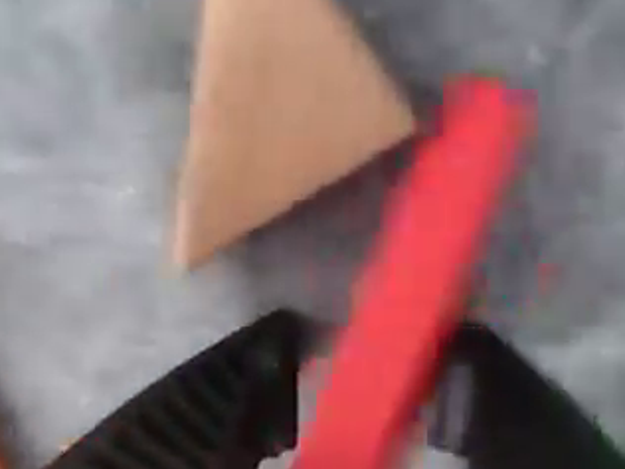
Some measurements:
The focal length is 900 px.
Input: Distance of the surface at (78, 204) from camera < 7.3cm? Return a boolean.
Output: false
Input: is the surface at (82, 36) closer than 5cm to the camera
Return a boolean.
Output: false
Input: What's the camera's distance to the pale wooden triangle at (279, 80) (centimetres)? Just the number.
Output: 9
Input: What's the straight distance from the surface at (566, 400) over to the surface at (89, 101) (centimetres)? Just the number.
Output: 7
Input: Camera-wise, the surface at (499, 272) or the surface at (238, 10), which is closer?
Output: surface at (238, 10)
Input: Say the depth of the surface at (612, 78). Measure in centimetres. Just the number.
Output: 10
